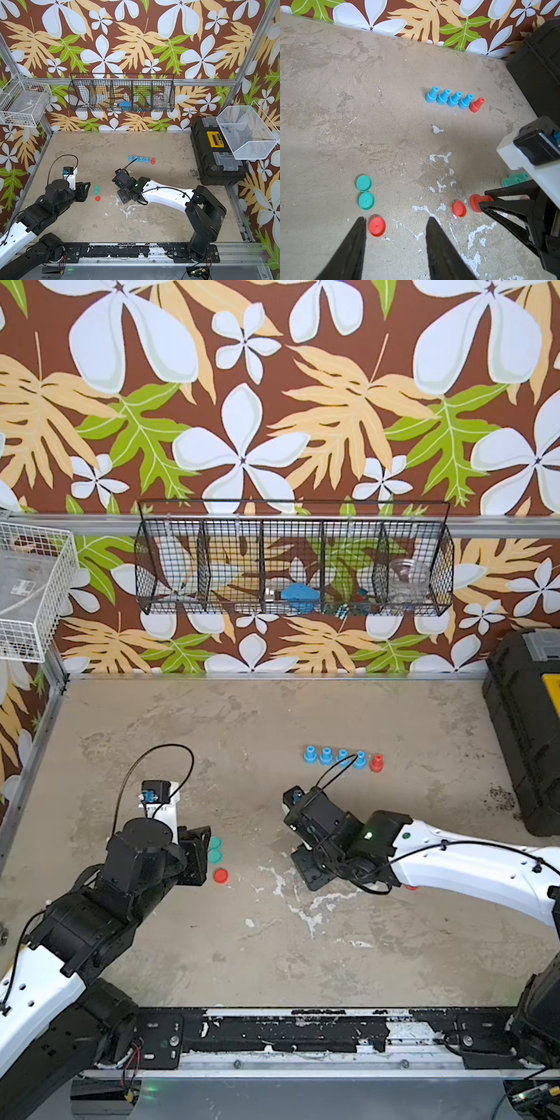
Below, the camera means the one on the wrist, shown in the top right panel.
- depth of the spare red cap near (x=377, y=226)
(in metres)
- ~0.242 metres.
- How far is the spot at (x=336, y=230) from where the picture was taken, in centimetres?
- ~21.8 centimetres.
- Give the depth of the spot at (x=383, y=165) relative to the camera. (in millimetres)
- ~292 millimetres.
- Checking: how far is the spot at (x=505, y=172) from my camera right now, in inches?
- ~16.4 inches.
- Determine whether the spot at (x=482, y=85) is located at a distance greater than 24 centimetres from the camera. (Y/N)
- Y.
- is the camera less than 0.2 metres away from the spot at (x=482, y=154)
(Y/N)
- N.
